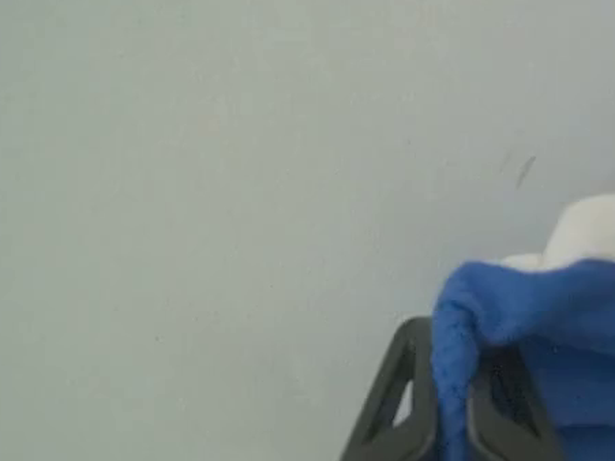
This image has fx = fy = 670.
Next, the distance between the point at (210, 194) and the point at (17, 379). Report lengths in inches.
4.2
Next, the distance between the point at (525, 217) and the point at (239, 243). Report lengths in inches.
4.5
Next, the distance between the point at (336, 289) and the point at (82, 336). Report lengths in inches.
3.8
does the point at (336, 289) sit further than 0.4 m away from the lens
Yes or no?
No.
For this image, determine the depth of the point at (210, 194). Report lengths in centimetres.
25.5
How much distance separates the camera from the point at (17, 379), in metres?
0.282
